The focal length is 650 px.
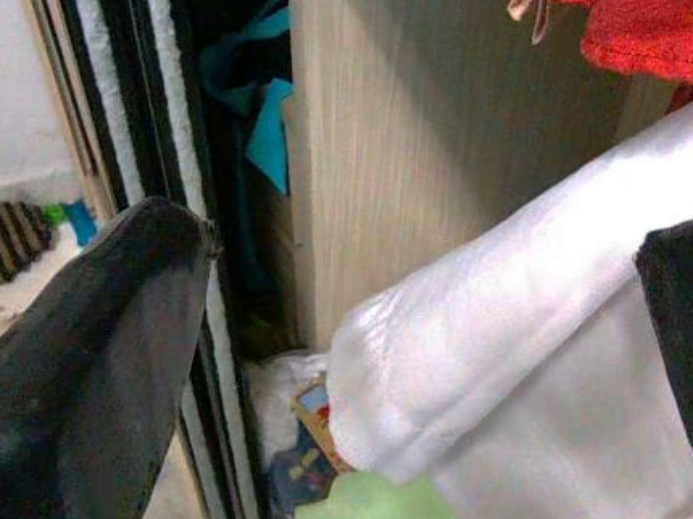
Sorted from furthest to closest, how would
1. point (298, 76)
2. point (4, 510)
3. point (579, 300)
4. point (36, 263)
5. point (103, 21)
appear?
1. point (36, 263)
2. point (298, 76)
3. point (103, 21)
4. point (579, 300)
5. point (4, 510)

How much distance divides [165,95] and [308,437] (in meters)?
0.363

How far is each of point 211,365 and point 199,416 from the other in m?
0.100

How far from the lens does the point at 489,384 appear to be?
0.157 m

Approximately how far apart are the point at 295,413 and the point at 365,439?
0.433 m

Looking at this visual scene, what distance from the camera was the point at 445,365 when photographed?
0.526 ft

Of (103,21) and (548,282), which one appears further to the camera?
(103,21)

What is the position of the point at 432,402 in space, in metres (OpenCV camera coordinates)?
(0.022, 0.036, 0.168)

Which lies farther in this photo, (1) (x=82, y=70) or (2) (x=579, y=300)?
(1) (x=82, y=70)

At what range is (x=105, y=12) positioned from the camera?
0.344 m

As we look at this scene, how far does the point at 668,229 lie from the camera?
0.096m

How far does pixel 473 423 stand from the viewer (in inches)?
6.70

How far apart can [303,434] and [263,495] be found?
10.3 cm

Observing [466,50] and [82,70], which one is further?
[466,50]

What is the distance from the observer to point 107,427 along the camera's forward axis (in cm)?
6.8

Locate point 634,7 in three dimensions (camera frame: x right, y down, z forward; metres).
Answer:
(0.053, -0.047, 0.115)

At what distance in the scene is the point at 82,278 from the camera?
72mm

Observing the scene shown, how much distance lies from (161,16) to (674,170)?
273 millimetres

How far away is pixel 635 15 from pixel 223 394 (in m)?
0.468

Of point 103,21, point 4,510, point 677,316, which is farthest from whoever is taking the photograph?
point 103,21

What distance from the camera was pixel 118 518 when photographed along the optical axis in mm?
73

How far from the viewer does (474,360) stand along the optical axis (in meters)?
0.155

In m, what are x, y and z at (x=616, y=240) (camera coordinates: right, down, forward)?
(0.054, -0.004, 0.129)
